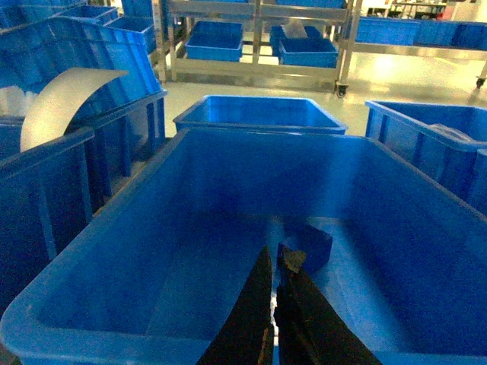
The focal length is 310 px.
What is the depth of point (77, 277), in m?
0.18
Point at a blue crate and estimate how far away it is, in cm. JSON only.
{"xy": [281, 114], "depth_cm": 93.9}
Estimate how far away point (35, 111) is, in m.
0.46
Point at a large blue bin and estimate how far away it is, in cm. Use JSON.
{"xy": [406, 127], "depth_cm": 69.5}
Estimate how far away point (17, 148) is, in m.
0.49
